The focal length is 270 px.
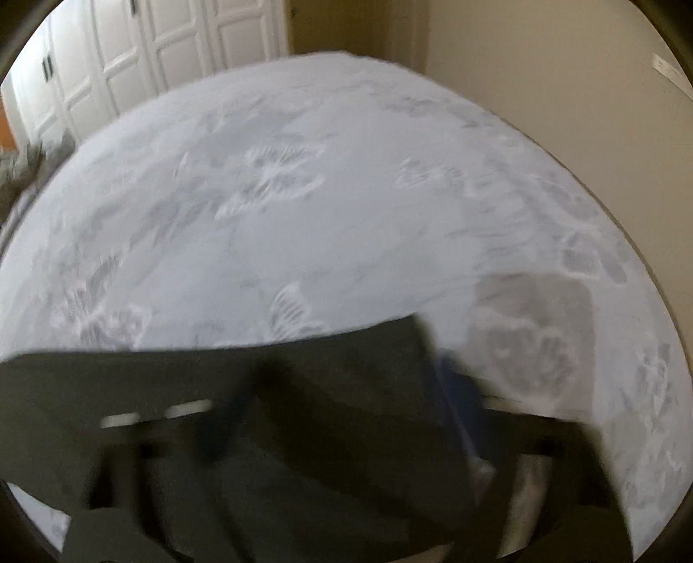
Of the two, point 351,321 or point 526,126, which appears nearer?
point 351,321

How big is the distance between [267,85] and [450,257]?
1.866 feet

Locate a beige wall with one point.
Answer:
(541, 87)

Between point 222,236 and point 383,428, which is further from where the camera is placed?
point 222,236

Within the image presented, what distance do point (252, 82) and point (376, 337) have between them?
70.6 cm

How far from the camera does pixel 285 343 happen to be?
5.07 inches

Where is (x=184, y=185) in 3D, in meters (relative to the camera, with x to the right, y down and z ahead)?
(-0.164, -0.100, 0.225)

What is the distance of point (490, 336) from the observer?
0.125 metres

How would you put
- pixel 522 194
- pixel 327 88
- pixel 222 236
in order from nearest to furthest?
pixel 222 236 < pixel 522 194 < pixel 327 88

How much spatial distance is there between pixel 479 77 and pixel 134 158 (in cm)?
202.0

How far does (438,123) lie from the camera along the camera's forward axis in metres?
0.288

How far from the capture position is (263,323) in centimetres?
13.6

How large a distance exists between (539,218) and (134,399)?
32.0 cm

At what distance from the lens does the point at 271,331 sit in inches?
5.24

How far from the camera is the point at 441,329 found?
13.0cm

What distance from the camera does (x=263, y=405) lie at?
0.109 metres

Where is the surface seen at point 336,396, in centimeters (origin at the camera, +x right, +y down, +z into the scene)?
(-0.3, 5.1, 11.0)

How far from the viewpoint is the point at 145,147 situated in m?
0.329
